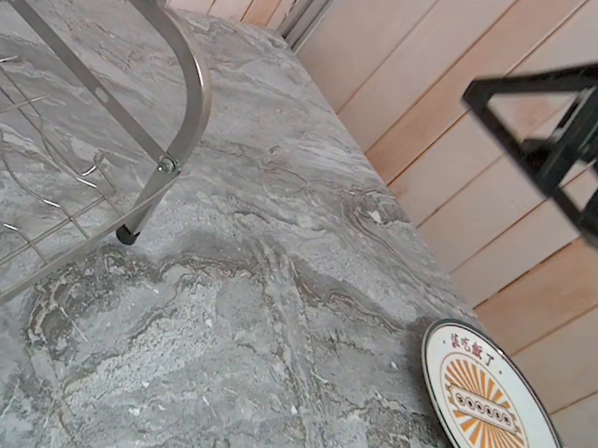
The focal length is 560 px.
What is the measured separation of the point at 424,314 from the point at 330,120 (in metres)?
0.258

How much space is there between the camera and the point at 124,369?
34.3 cm

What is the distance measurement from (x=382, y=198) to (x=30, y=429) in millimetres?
491

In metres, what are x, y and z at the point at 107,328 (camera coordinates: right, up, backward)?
(-0.125, -0.063, -0.350)

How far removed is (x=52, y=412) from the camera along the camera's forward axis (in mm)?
299

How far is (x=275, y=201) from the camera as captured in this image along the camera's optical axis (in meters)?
0.551

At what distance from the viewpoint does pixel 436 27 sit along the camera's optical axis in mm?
720

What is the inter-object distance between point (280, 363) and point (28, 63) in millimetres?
306

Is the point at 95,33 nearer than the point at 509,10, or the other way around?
the point at 95,33

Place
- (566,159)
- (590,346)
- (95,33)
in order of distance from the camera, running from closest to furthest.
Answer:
(566,159) → (95,33) → (590,346)

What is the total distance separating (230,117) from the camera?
583 mm

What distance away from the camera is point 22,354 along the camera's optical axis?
30.4cm

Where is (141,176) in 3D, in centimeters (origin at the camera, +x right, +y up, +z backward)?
(-13.2, 3.6, -44.7)

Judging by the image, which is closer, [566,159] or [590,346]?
[566,159]

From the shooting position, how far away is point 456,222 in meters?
0.735

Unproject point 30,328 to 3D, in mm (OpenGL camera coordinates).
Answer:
(-160, -58, -315)

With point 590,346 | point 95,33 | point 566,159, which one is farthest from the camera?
point 590,346

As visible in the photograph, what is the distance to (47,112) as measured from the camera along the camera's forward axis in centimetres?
41.7

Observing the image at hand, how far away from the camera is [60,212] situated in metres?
0.374

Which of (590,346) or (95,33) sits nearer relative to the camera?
(95,33)

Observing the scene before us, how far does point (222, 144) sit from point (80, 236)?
20.5 centimetres

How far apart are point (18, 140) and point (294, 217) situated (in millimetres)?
267

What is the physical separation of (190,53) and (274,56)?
430mm
